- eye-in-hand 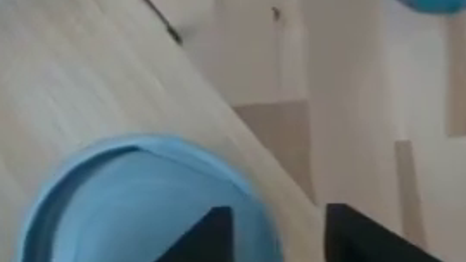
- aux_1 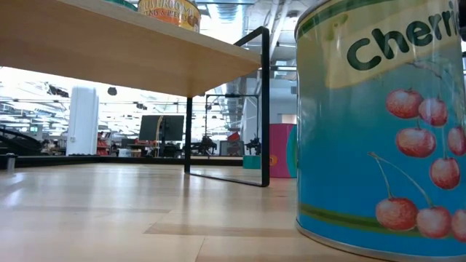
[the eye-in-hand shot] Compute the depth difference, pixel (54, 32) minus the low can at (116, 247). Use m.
Approx. 0.036 m.
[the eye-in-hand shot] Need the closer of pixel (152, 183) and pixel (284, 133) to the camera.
Pixel (152, 183).
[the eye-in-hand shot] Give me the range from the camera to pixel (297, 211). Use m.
Approx. 0.159 m.
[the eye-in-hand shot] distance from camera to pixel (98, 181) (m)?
Approx. 0.136 m.
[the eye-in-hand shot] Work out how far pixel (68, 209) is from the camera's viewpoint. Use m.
Approx. 0.135 m.
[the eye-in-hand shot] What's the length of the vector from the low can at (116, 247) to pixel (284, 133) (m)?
Approx. 0.186 m.
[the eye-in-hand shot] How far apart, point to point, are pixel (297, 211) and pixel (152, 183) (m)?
Approx. 0.045 m.
